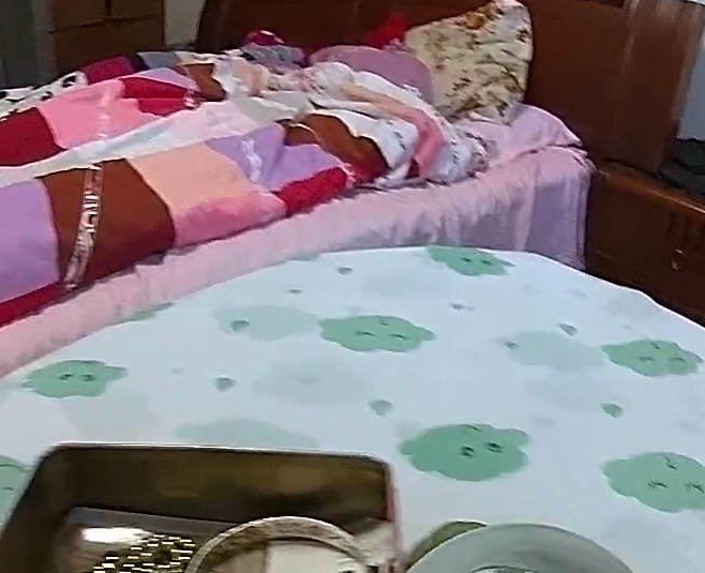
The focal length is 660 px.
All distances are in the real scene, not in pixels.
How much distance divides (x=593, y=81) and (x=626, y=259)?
479mm

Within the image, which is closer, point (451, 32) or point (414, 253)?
point (414, 253)

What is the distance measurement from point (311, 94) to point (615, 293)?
1112 millimetres

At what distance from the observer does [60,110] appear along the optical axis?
113.7 cm

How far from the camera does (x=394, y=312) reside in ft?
1.48

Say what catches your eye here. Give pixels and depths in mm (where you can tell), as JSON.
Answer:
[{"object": "patchwork quilt", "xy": [49, 244], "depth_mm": 812}, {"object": "nightstand", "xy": [703, 244], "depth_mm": 1349}, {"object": "round table", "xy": [584, 385], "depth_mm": 381}, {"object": "silver bangle", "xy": [254, 568]}]

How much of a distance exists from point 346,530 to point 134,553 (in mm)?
92

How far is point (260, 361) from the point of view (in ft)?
1.30

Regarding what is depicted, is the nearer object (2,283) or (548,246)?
(2,283)

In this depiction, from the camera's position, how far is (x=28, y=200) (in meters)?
0.83

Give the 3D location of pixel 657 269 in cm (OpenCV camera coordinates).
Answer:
(71.0, -7.4, 145.2)

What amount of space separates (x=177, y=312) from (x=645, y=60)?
146.8 cm

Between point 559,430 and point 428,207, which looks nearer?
point 559,430

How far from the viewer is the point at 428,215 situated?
1.20 metres

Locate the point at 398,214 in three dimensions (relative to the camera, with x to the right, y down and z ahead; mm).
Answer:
(79, -129, 1171)

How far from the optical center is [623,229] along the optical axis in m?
1.50

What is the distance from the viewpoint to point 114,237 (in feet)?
2.87

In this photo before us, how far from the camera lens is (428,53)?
1731 millimetres
